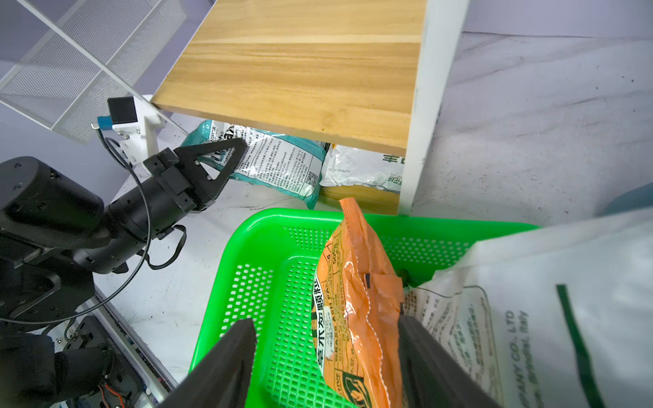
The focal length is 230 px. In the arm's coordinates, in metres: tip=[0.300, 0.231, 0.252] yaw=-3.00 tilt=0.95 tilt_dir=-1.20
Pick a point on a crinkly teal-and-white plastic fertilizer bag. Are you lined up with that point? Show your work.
Crinkly teal-and-white plastic fertilizer bag: pixel (275, 159)
Where the gripper would land if lowered straight down: (354, 325)
Error right in the picture: about -0.108 m
Error up in the picture: about 0.186 m
Picture right, in the arm's axes = (cos(yaw), sin(yaw)) = (cos(-3.00), sin(-3.00)) = (-0.990, -0.141)
Picture up, in the arm's axes = (-sin(yaw), cos(yaw)) = (0.141, -0.990)
Move = error right * picture right + error up * picture up = -0.108 * (-0.990, -0.141) + 0.186 * (0.141, -0.990) = (0.133, -0.169) m
New position = tip + move = (0.300, 0.231) + (0.133, -0.169) = (0.433, 0.062) m
Length of the move = sqrt(0.133^2 + (-0.169)^2) = 0.215 m
Lined up (within 0.02 m)? 0.215 >= 0.02, so no
